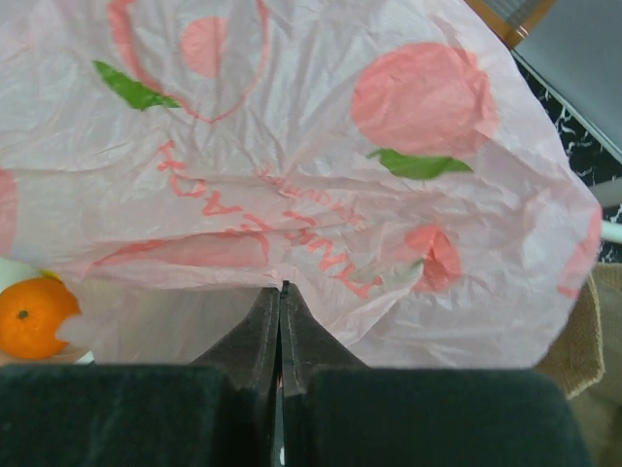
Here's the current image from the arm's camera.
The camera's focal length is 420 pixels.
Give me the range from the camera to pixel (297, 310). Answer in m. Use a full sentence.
The z-distance from the camera to pixel (297, 310) is 0.115m.
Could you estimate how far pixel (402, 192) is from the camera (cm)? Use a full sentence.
Pixel (402, 192) is at a depth of 17.8cm.
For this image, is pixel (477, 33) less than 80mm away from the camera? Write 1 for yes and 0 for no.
0
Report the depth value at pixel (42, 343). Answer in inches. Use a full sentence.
The range from the camera to pixel (42, 343) is 14.4in.
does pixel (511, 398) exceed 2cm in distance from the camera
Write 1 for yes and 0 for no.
1
